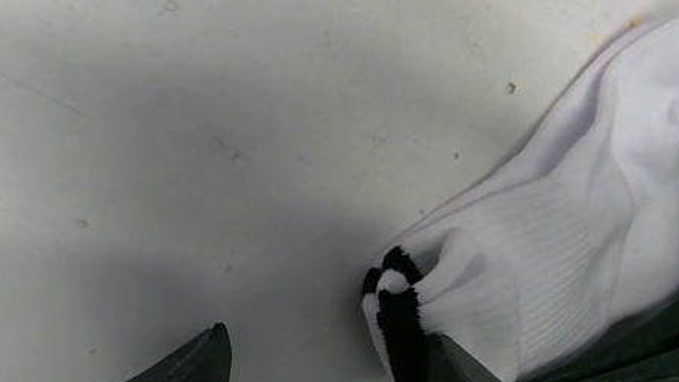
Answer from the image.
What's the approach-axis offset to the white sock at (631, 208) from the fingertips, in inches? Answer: 2.4
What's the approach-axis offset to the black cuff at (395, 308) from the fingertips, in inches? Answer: 0.5
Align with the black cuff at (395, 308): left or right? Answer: right
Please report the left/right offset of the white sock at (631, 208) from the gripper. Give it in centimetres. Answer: right: 9.6
